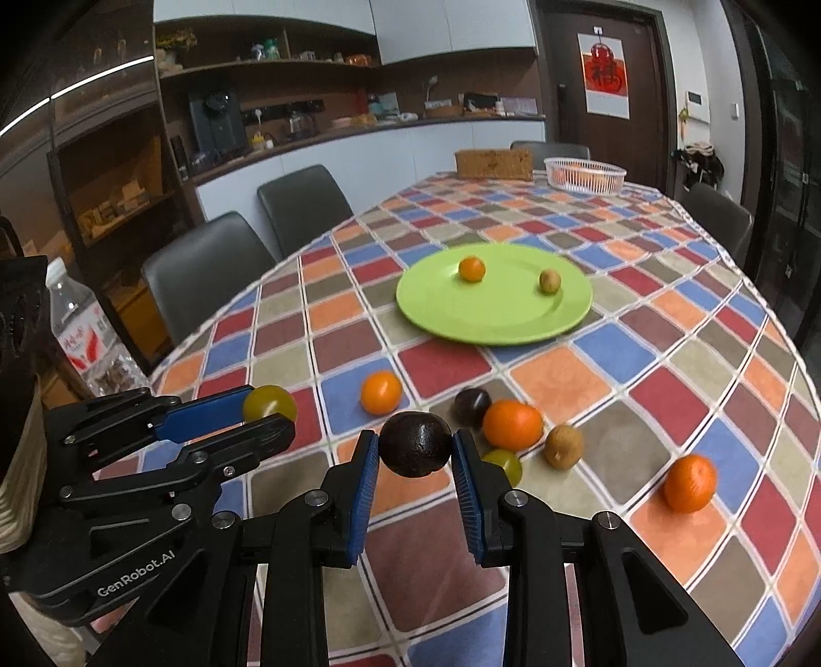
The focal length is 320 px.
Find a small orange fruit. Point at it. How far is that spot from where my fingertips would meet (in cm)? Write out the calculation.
Where the fingertips would meet: at (417, 440), depth: about 12.9 cm
Small orange fruit: at (380, 394), depth: about 22.8 cm
Forward = object depth - fingertip depth = 22.8 - 12.9 = 9.9 cm
Right of the fingertips: about -2.6 cm
Down from the fingertips: about -0.7 cm
Straight-line distance = sqrt(forward^2 + right^2 + down^2) = sqrt(9.9^2 + (-2.6)^2 + (-0.7)^2) = 10.3 cm
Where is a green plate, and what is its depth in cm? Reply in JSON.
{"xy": [506, 309], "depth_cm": 31.7}
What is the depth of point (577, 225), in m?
0.50
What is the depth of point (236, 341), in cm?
36.2
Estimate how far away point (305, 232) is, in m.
1.03
